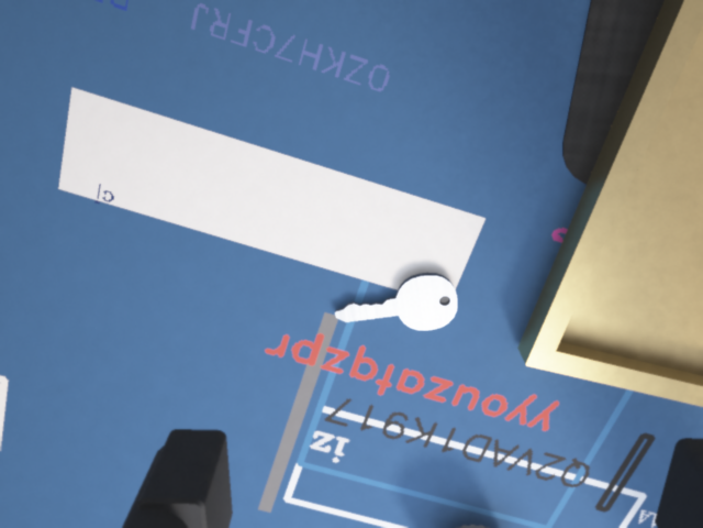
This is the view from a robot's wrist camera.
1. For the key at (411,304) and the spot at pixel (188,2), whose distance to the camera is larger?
The key at (411,304).
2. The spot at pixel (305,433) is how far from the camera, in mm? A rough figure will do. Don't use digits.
Two hundred twenty-five millimetres.
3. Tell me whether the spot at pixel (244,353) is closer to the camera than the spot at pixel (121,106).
No.
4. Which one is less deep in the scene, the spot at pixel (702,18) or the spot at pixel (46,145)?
The spot at pixel (702,18).
